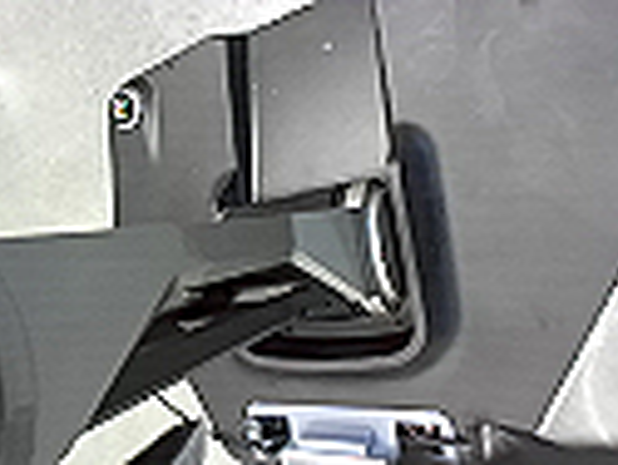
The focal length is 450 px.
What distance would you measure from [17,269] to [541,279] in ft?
1.200

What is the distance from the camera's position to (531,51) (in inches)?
15.21

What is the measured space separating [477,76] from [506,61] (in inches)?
1.00

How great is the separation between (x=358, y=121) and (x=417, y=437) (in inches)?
12.74

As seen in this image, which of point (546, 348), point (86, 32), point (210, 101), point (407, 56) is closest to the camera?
point (546, 348)

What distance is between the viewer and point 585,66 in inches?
14.50

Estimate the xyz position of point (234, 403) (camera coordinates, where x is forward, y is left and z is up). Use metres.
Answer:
(0.512, 0.086, -0.198)

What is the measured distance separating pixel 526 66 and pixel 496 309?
207 mm

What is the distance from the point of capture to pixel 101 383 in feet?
0.498

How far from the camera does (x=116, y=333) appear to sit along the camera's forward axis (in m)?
0.159

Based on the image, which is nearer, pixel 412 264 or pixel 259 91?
pixel 412 264

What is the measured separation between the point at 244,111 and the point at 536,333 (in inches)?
15.88

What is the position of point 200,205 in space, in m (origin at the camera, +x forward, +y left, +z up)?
(0.550, 0.136, 0.034)

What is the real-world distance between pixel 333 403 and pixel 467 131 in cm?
28.9

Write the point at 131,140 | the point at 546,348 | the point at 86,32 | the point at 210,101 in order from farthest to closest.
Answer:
the point at 86,32 > the point at 131,140 > the point at 210,101 > the point at 546,348

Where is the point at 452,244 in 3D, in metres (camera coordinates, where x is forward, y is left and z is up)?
(0.398, -0.125, -0.011)

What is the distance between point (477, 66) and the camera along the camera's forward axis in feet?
1.325

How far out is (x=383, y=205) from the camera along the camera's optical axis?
0.375 m

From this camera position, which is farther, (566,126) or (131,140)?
(131,140)

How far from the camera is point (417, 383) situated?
15.90 inches

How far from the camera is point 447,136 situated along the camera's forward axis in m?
0.408

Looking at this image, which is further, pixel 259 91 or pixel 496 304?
pixel 259 91

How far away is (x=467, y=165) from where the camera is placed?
39.9 cm
